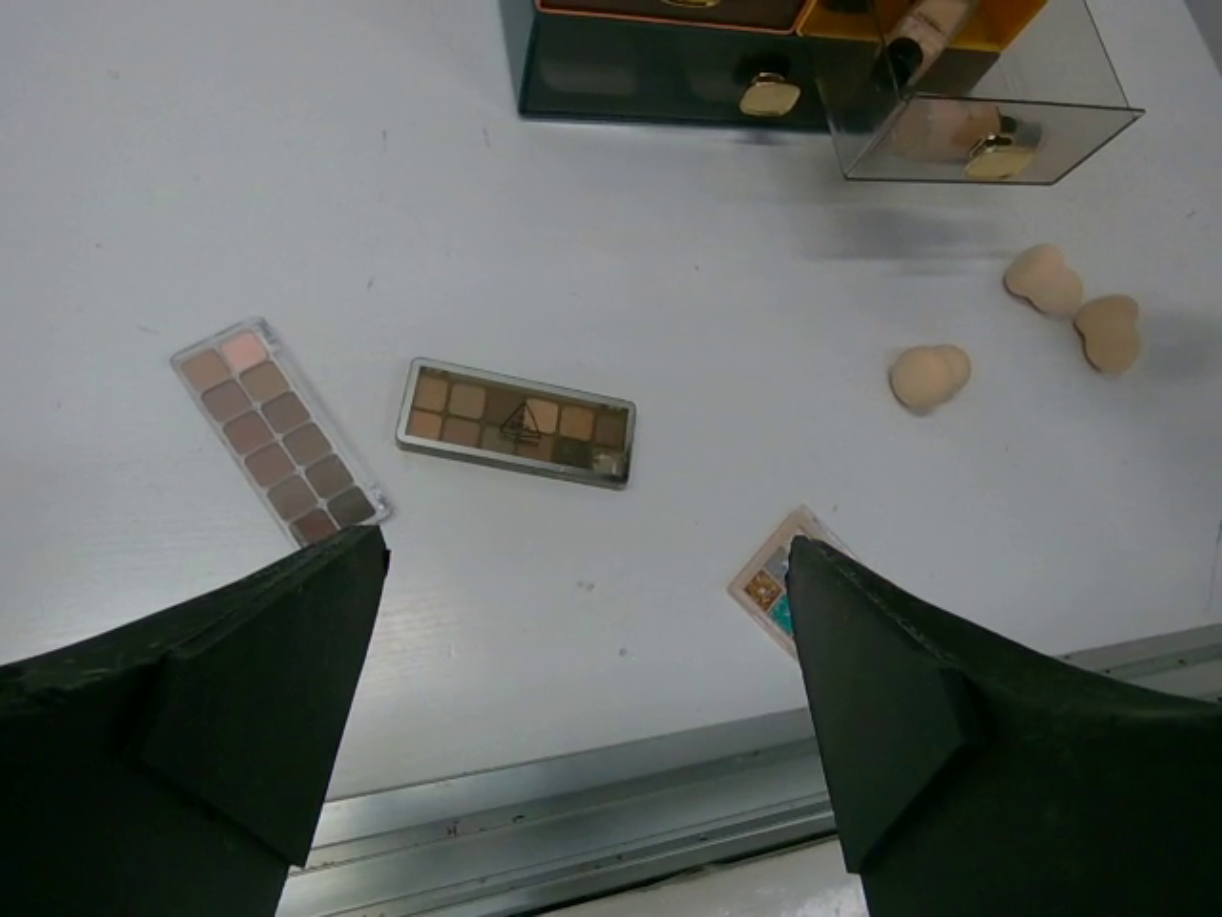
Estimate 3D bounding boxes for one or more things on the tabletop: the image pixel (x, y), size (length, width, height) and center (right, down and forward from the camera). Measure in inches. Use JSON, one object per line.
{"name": "beige makeup sponge", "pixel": [923, 379], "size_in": [1.7, 1.5, 1.3], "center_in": [8.1, -2.0, 19.2]}

